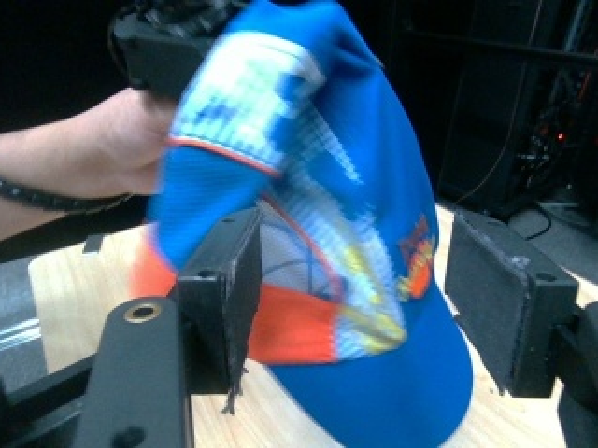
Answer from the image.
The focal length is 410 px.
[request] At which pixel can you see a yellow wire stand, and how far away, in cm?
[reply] This photo doesn't show any yellow wire stand.
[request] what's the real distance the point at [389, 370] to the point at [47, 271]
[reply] around 53.8 centimeters
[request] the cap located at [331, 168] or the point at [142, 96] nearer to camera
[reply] the cap located at [331, 168]
